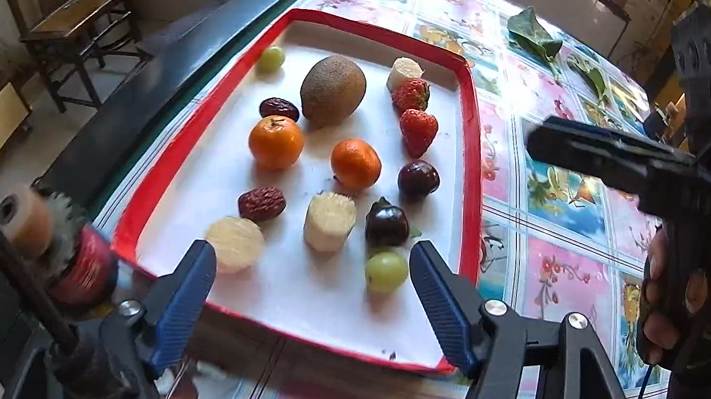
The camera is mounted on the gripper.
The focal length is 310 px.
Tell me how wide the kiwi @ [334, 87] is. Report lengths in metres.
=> 0.045 metres.
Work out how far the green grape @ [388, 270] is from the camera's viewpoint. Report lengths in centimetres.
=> 15.8 centimetres.
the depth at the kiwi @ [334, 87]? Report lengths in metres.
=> 0.224 metres.
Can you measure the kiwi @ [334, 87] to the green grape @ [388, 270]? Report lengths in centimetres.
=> 13.3 centimetres.
